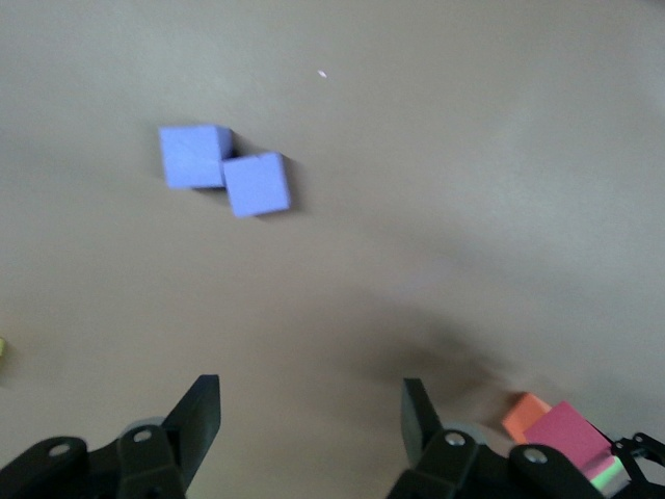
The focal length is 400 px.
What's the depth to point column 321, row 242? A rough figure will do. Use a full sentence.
Seen from the camera, point column 321, row 242 lies at a depth of 51 cm.
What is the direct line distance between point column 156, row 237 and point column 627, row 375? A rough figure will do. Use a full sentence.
The straight-line distance between point column 156, row 237 and point column 627, row 375 is 67 cm.
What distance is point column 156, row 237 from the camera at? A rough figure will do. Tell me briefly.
The depth of point column 156, row 237 is 50 cm.
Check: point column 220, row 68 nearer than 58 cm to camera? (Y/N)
Y
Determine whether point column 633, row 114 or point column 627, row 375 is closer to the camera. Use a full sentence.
When point column 633, row 114 and point column 627, row 375 are compared by distance to the camera, the closer is point column 633, row 114.
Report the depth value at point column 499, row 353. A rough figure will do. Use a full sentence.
The camera sees point column 499, row 353 at a depth of 55 cm.
